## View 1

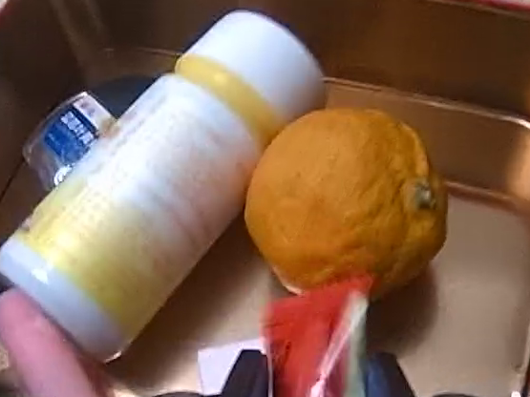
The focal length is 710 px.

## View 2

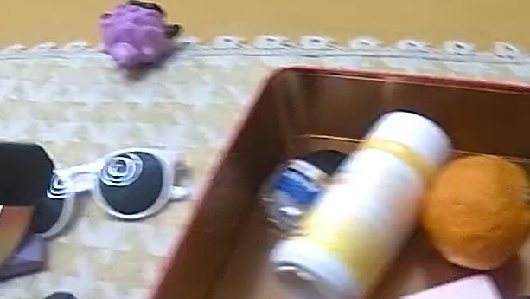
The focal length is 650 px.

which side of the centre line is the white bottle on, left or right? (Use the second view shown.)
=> right
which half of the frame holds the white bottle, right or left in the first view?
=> left
